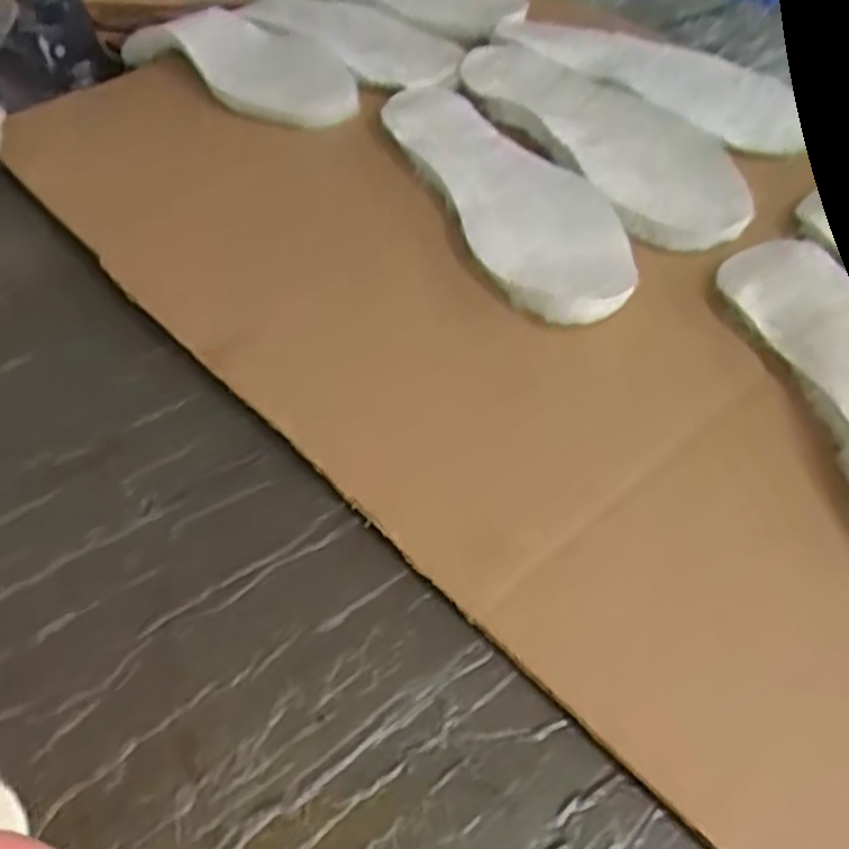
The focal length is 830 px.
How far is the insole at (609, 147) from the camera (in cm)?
61.7
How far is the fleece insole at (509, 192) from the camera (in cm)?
57.6
